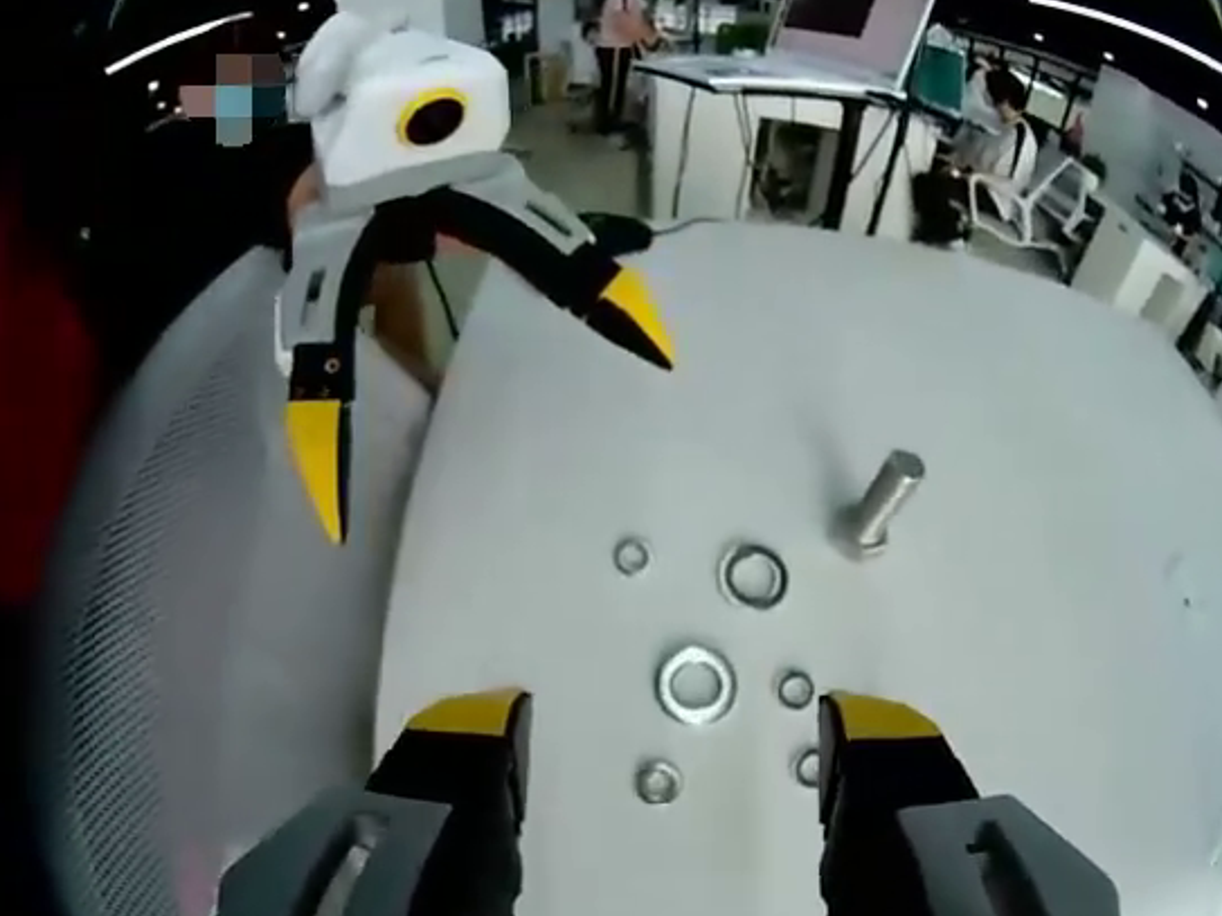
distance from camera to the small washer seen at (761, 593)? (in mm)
224

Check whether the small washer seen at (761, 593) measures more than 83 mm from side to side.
nope

